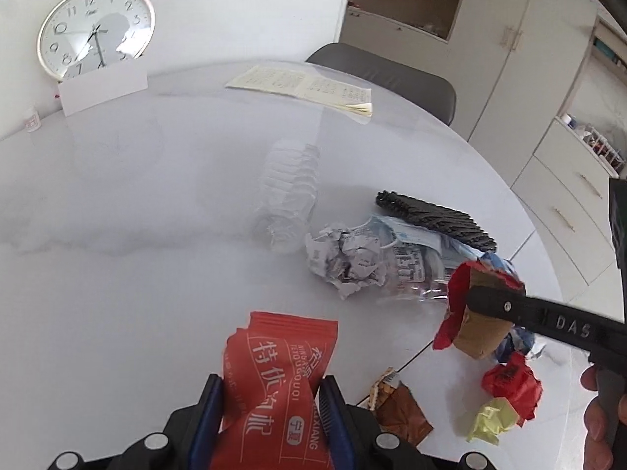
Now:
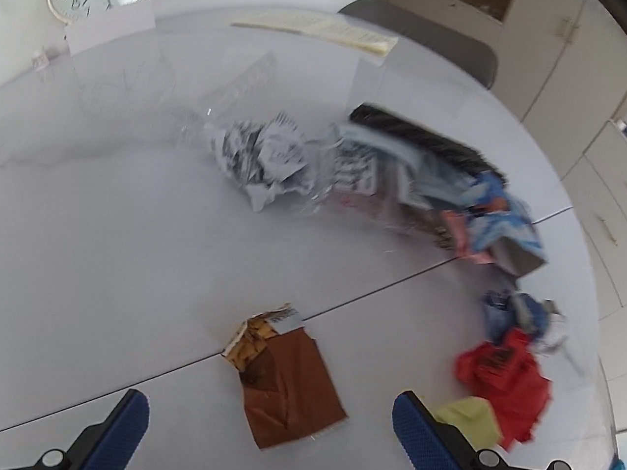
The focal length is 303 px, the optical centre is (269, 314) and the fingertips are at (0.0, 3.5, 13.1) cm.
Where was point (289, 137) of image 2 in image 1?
[373, 248]
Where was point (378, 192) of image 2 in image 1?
[426, 279]
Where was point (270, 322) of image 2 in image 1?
[386, 382]
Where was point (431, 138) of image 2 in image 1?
[442, 221]
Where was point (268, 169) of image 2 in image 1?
[355, 270]
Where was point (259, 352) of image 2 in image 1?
[382, 403]
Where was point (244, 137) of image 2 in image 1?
[335, 245]
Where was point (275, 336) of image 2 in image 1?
[394, 390]
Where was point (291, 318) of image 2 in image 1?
[395, 378]
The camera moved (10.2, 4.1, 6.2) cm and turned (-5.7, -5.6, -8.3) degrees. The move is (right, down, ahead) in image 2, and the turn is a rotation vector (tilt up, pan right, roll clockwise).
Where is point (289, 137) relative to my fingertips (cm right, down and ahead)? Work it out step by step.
In image 1: (373, 248)
Lens distortion: large, but it has little effect on this depth
With the camera's turn undone = (373, 248) rotated by (5.7, 5.6, 8.3) degrees = (422, 231)
Disparity in x = 422 - 289 = 133 px
Pixels from centre = 422 - 269 = 153 px
Depth = (focal length × move right - pixels from centre × move ahead) / disparity = (303 × 10.2 - 153 × 6.2) / 133 = (3090.6 - 948.6) / 133 = 2142 / 133 = 16.1 cm
Right of the camera ≈ 1.2 cm
Down from the camera ≈ -10.7 cm
Offset = (right, down, depth) - fingertips = (1.2, -10.7, 16.1) - (0.0, 3.5, 13.1) = (1.2, -14.2, 3.0) cm
Between the fingers? no
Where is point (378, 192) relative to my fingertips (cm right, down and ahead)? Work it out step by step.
In image 1: (426, 279)
Lens distortion: too large to triangulate
Depth by eye ≈ 16.4 cm
Right of the camera ≈ 6.6 cm
Down from the camera ≈ -7.3 cm
Offset = (right, down, depth) - fingertips = (6.6, -7.3, 16.4) - (0.0, 3.5, 13.1) = (6.6, -10.8, 3.3) cm
Between the fingers? no
